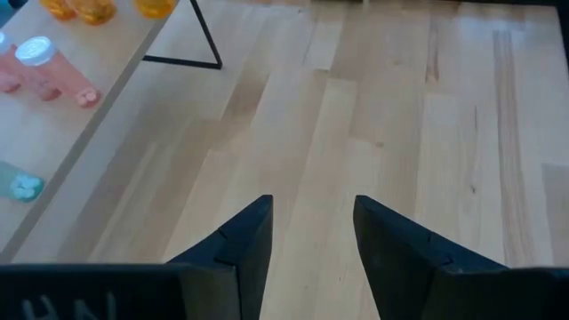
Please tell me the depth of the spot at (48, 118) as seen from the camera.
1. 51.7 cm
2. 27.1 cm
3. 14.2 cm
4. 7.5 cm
2
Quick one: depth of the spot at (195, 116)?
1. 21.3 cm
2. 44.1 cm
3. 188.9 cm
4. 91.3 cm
2
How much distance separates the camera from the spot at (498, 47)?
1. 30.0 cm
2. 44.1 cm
2
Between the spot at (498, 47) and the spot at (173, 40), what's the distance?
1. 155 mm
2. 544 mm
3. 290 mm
2
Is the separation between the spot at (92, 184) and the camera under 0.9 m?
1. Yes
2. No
1
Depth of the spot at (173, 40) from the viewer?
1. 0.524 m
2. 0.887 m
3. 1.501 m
1
